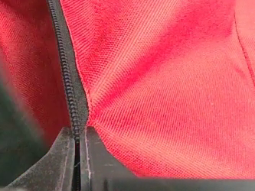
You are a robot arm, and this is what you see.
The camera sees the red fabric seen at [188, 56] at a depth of 20.6 centimeters.
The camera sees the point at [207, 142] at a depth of 20.0 centimeters.
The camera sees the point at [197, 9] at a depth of 20.4 centimeters.
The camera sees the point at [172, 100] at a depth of 19.3 centimeters.
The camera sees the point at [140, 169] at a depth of 17.5 centimeters.
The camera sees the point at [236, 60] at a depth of 22.7 centimeters.
